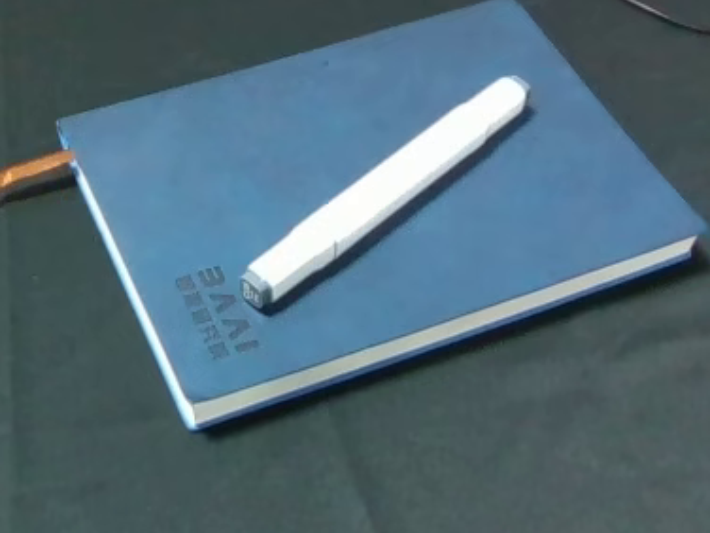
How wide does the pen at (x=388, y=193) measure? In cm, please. It measures about 1.8 cm.
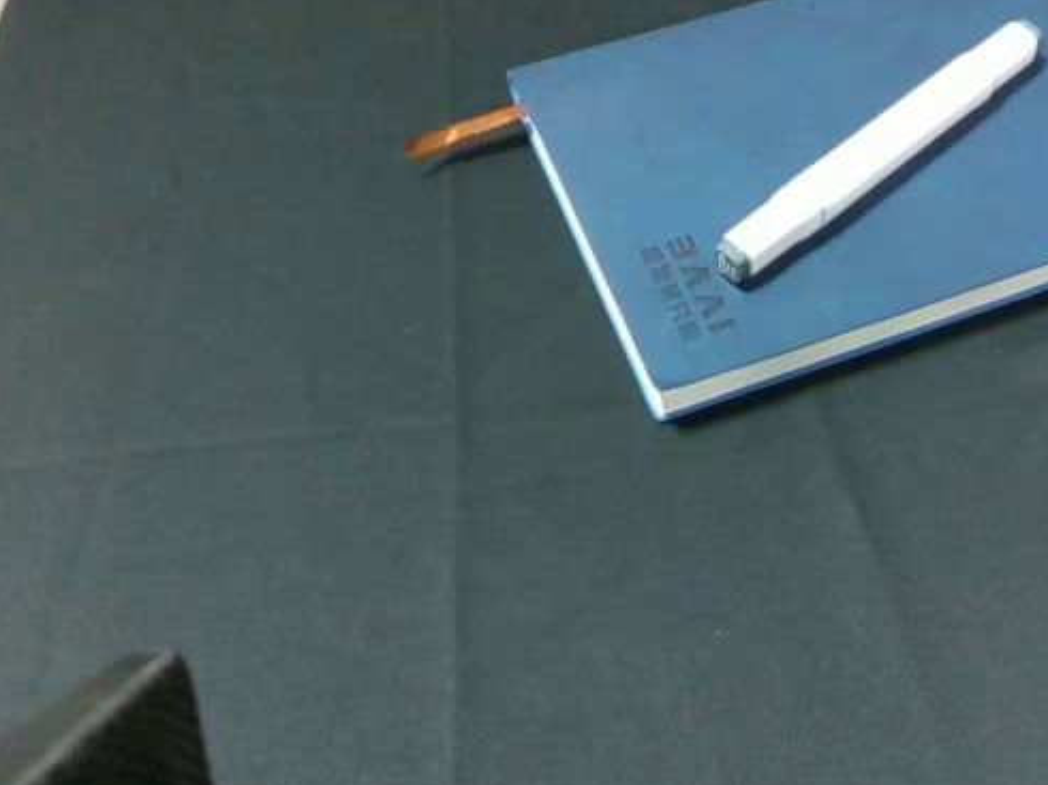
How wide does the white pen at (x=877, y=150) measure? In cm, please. It measures about 1.9 cm.
